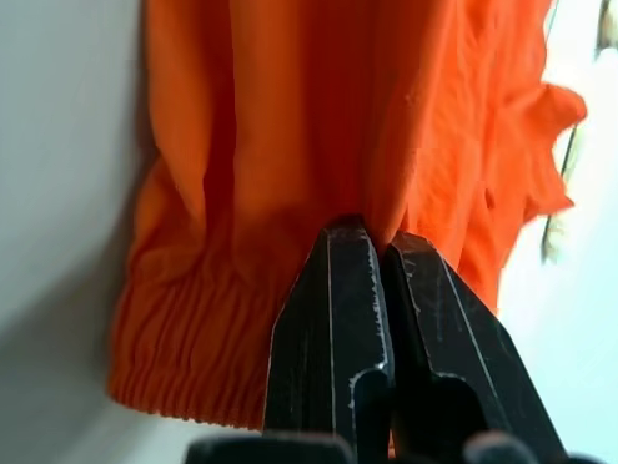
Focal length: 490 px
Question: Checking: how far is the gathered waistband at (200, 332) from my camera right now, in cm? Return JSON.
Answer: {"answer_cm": 9.8}

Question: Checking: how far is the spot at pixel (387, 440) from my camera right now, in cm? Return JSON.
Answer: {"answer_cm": 6.2}

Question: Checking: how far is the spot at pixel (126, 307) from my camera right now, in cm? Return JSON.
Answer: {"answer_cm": 9.8}

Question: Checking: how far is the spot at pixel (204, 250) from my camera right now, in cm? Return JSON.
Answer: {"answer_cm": 9.9}

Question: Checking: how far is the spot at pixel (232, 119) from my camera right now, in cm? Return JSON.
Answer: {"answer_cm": 9.6}

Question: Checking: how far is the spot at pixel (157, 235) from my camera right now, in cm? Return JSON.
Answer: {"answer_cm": 9.8}

